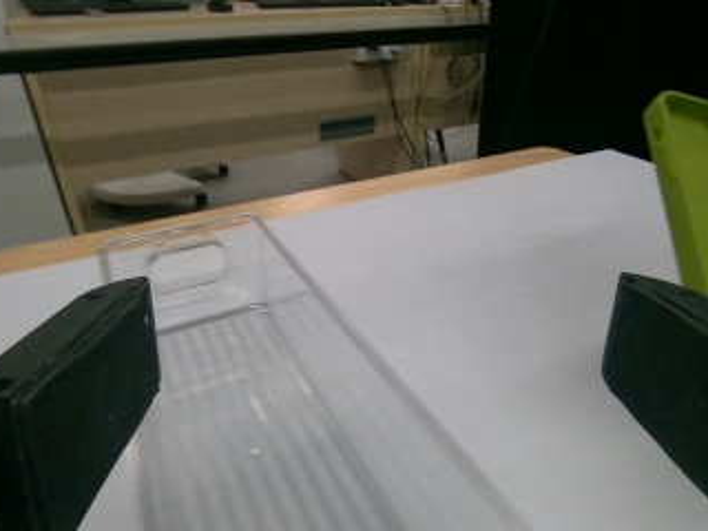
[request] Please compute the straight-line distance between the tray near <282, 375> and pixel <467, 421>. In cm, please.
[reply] 11.1
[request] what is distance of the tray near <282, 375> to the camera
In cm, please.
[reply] 29.2
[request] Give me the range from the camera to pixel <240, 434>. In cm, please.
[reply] 25.4
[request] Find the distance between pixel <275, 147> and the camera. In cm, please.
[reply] 157.9
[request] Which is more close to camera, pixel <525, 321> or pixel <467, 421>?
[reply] pixel <467, 421>
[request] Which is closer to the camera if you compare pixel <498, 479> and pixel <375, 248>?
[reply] pixel <498, 479>
